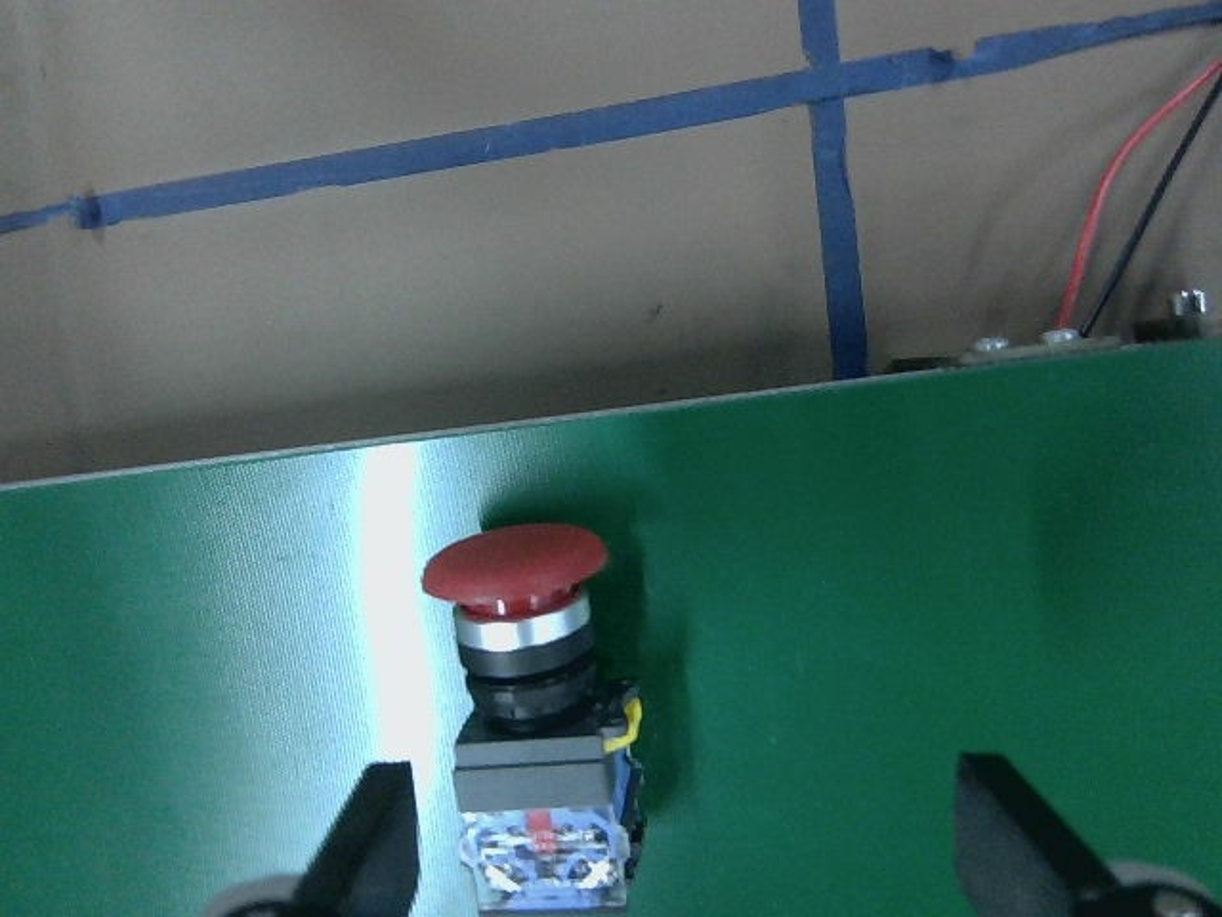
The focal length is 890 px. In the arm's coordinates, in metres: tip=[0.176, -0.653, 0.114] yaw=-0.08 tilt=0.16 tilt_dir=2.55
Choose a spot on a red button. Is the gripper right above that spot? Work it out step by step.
Red button: pixel (520, 572)
Going straight down, the gripper lands at: (695, 700)
Offset right in the picture ≈ -0.033 m
Offset up in the picture ≈ 0.034 m
Picture right, in the arm's axes = (cos(yaw), sin(yaw)) = (cos(-0.08), sin(-0.08)) = (0.997, -0.080)
Picture up, in the arm's axes = (-sin(yaw), cos(yaw)) = (0.080, 0.997)
Move = offset right · picture right + offset up · picture up = -0.033 · (0.997, -0.080) + 0.034 · (0.080, 0.997) = (-0.030, 0.037) m
Target = tip + move = (0.176, -0.653) + (-0.030, 0.037) = (0.146, -0.616) m
Length of the move = √((-0.030)² + 0.037²) = 0.048 m
Lined up (within 0.02 m)? 0.048 ≥ 0.02, so no
